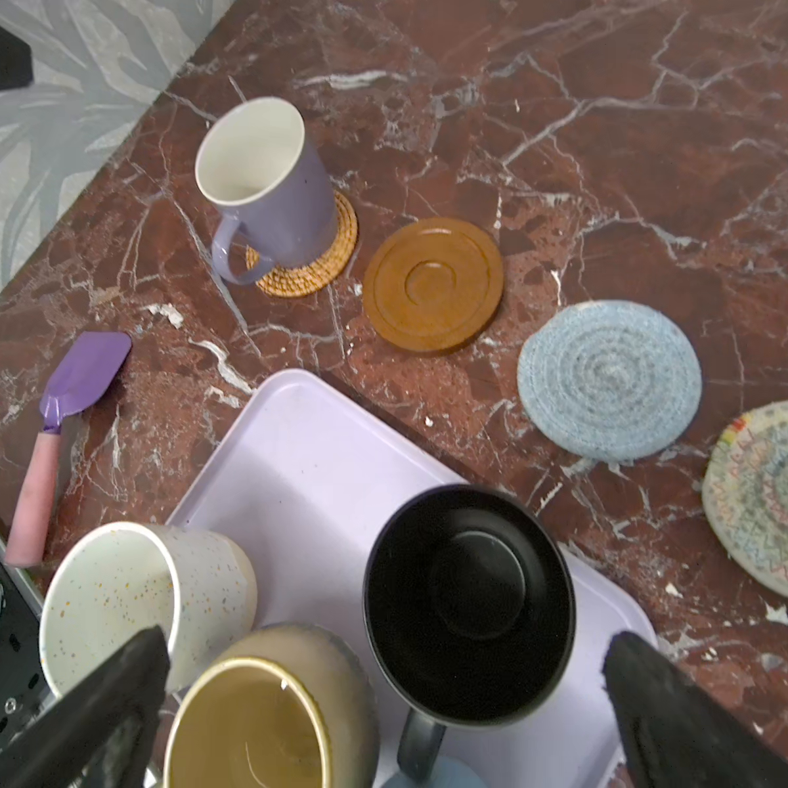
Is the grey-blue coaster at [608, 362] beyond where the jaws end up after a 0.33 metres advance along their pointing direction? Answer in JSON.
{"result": false}
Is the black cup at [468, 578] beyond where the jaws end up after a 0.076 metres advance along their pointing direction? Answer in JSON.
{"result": true}
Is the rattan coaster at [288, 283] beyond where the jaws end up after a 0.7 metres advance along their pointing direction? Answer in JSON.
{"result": false}
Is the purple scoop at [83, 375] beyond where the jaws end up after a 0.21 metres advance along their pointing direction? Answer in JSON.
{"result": true}
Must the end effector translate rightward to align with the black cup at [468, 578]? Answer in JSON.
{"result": true}
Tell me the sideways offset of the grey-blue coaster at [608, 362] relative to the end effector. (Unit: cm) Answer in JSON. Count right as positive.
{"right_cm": 15.5}
